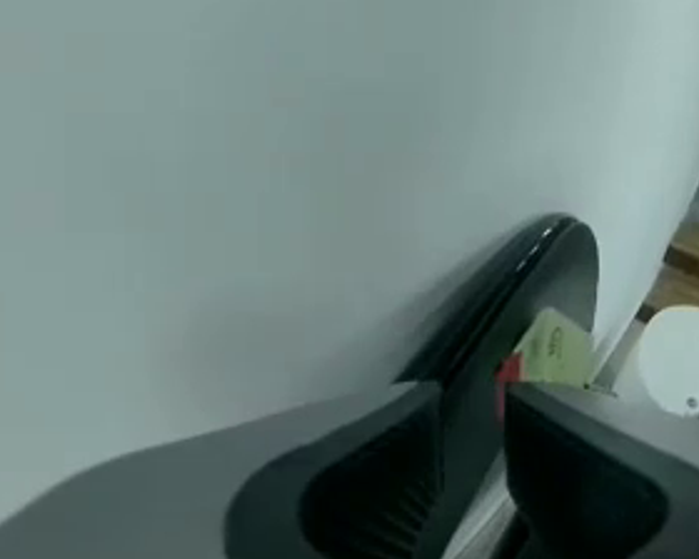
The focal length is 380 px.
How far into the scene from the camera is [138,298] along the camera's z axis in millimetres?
138

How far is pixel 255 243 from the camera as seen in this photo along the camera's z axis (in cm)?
15.4

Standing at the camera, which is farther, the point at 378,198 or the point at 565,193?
the point at 565,193

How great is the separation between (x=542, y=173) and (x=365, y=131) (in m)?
0.184

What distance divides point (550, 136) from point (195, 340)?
0.268m

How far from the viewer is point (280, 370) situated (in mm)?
198

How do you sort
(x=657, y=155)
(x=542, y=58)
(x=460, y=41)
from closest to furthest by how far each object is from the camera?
(x=460, y=41) → (x=542, y=58) → (x=657, y=155)

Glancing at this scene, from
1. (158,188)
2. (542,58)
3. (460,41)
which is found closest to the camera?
(158,188)

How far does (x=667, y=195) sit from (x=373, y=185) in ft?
3.441

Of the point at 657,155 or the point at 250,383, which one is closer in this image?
the point at 250,383

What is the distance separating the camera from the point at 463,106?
0.592 feet

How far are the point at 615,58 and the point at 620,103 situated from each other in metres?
0.069

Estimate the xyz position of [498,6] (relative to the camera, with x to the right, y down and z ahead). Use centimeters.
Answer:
(7.2, -14.5, 15.5)

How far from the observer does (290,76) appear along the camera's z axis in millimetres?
126

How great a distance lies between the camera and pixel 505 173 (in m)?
0.233

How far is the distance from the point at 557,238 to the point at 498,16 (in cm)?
15.4

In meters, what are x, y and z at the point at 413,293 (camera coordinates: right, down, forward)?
(0.038, 0.009, 0.231)

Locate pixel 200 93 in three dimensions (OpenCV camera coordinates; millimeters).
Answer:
(-51, -57, 114)

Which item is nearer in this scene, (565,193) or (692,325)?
(565,193)

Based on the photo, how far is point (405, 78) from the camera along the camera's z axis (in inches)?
6.00

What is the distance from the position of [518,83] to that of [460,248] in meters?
0.115

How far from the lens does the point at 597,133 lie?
0.298 m

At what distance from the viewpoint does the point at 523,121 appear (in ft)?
0.710
